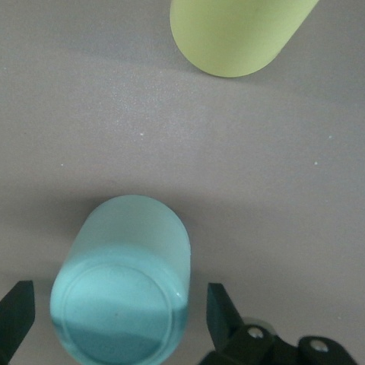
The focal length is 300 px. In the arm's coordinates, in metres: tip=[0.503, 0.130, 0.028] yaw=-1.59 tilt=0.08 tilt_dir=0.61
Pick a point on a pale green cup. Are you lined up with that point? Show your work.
Pale green cup: at (123, 297)
Spot straight below the gripper: (123, 291)
Offset right in the picture ~ 0.006 m
Offset up in the picture ~ 0.021 m, ignoring height (the point only appears below the landing spot because of the viewpoint)
Picture right, in the arm's axes = (cos(yaw), sin(yaw)) = (cos(-1.59), sin(-1.59)) = (-0.019, -1.000)
Picture up, in the arm's axes = (-sin(yaw), cos(yaw)) = (1.000, -0.019)
Move = offset right * picture right + offset up * picture up = 0.006 * (-0.019, -1.000) + 0.021 * (1.000, -0.019) = (0.021, -0.006) m
Target = tip + move = (0.503, 0.130) + (0.021, -0.006) = (0.524, 0.124) m
Distance to move = sqrt(0.021**2 + (-0.006)**2) = 0.022 m
Lined up (within 0.02 m)? 0.022 >= 0.02, so no
